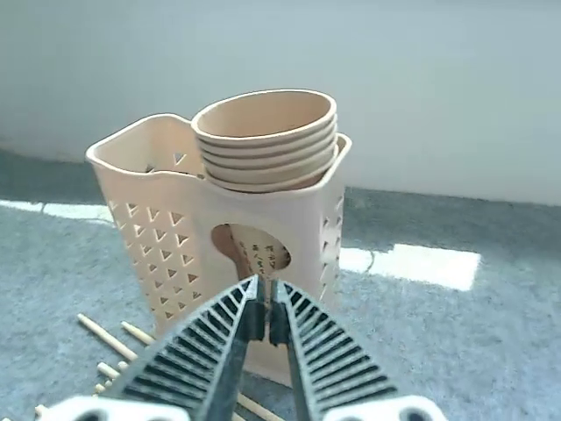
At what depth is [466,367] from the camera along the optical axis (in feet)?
0.91

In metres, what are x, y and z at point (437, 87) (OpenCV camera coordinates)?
(0.151, -0.126, 0.405)

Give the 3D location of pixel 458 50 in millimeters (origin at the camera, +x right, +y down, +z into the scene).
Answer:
(162, -155, 382)

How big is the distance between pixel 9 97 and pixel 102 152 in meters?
0.45

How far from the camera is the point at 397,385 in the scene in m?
0.08

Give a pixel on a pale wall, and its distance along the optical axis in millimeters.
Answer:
(421, 70), 401 millimeters

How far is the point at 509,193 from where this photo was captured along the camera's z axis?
0.45 metres

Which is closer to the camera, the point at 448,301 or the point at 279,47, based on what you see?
the point at 448,301

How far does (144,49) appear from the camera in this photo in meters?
0.47

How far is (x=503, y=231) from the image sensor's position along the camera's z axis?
407 millimetres

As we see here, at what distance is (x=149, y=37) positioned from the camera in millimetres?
460

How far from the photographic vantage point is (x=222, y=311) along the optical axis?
113 millimetres

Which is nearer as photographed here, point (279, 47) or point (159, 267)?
point (159, 267)

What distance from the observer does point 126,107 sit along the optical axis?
0.52 metres

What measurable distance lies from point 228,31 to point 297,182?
1.031 feet

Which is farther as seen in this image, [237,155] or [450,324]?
[450,324]

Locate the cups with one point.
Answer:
(266,136)

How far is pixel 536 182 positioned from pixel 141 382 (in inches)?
18.42

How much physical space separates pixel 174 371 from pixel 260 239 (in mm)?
128
